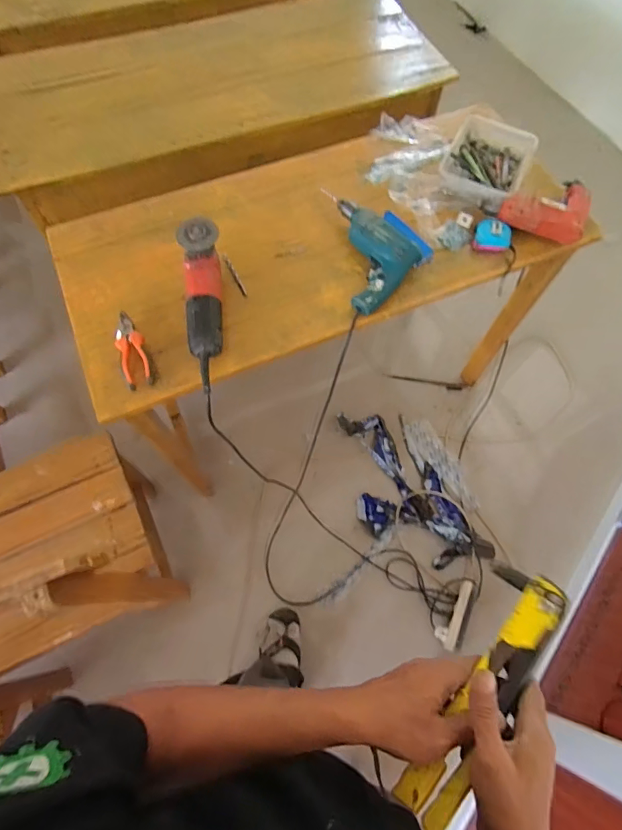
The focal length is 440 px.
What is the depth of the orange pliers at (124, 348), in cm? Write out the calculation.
Edges: (127, 314), (146, 382)
True size parallel to the image plane: about 12.6 cm
Apparent size = sqrt((146 - 127)^2 + (382 - 314)^2) = 71 px
Depth = focal length * true size / apparent size = 440 * 12.6 / 71 = 78.1 cm
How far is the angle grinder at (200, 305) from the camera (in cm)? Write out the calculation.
Edges: (194, 218), (209, 392)
True size parallel to the image plane: about 31.2 cm
Apparent size = sqrt((209 - 194)^2 + (392 - 218)^2) = 175 px
Depth = focal length * true size / apparent size = 440 * 31.2 / 175 = 78.4 cm
